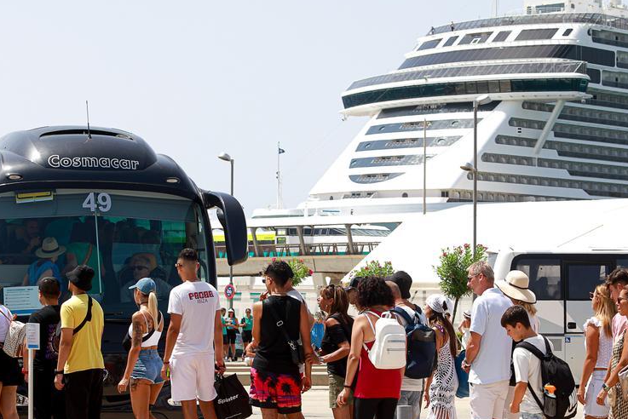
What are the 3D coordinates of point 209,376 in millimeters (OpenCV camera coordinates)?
(-796, 1271, 9602)

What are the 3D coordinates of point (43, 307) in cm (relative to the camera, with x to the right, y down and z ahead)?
(-228, 82, 1066)

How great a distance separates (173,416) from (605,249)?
14.5 meters

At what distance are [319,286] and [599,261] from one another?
48965mm

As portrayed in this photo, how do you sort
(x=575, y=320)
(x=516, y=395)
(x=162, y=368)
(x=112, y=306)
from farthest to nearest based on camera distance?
(x=575, y=320) > (x=112, y=306) > (x=162, y=368) > (x=516, y=395)

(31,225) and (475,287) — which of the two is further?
(31,225)

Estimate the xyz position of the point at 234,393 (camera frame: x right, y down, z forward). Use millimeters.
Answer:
(-642, 1488, 10245)

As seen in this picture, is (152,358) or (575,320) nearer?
(152,358)

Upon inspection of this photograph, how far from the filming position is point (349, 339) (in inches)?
371

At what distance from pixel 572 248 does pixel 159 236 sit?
13.7 metres

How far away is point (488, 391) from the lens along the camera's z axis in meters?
8.60

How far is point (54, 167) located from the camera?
486 inches

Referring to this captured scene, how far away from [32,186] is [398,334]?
517cm

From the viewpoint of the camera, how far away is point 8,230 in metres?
12.0

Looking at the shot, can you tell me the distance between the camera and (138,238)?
12274 mm

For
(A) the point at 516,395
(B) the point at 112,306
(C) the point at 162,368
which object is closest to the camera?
(A) the point at 516,395

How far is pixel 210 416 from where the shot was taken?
32.1ft

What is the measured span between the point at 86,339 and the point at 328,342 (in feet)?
6.25

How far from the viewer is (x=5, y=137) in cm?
1321

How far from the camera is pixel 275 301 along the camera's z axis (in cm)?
918

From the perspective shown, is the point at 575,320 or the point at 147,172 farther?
the point at 575,320

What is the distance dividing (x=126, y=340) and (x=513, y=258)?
14.7 meters

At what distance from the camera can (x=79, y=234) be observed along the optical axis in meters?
12.1
